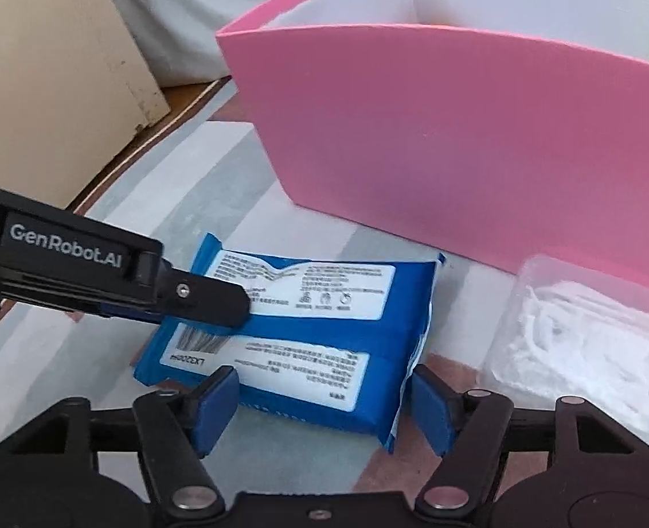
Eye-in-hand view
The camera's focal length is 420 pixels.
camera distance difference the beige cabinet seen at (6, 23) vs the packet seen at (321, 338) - 7.7 centimeters
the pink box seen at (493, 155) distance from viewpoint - 13.8 centimeters
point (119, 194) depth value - 32.3 centimeters
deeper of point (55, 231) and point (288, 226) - point (288, 226)
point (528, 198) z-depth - 14.2 centimeters
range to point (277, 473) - 15.2 centimeters
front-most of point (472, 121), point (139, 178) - point (472, 121)
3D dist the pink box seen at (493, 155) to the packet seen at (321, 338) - 9.1 centimeters
